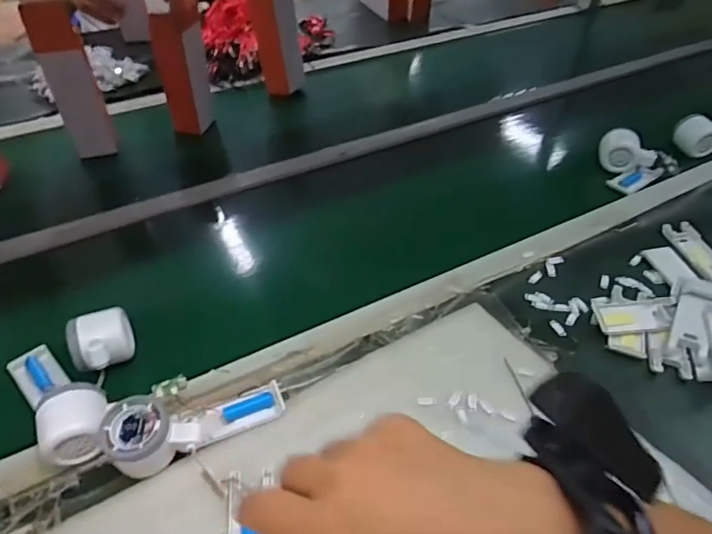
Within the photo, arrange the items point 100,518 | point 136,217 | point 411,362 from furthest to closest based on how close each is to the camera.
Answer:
point 136,217, point 411,362, point 100,518

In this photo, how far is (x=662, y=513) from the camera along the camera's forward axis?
1.020ft

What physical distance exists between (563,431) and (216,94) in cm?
98.5

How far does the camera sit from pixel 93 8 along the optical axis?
3.782ft

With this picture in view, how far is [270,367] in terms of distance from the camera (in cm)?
56.8

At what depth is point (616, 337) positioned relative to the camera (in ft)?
1.957

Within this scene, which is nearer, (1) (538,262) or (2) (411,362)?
(2) (411,362)

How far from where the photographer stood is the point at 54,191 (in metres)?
0.864

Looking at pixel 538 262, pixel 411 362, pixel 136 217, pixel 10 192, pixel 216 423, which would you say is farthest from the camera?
pixel 10 192

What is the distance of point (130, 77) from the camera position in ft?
3.463

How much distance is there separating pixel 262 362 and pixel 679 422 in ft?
1.446

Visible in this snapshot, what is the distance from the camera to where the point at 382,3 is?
4.343 ft

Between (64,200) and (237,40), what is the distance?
503 mm

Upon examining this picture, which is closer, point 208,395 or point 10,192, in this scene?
point 208,395

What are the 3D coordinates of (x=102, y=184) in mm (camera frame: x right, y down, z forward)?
(-438, -142, 892)

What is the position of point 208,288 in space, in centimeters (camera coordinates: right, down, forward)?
(-27.6, 4.0, 96.6)

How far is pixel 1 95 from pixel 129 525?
3.239 ft

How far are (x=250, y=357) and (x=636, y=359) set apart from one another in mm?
435

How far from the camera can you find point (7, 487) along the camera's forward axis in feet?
1.555

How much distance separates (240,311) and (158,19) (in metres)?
0.512

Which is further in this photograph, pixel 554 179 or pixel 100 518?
pixel 554 179

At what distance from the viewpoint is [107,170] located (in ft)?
2.920

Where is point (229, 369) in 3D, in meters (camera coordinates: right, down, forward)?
(-0.138, 0.112, 0.564)
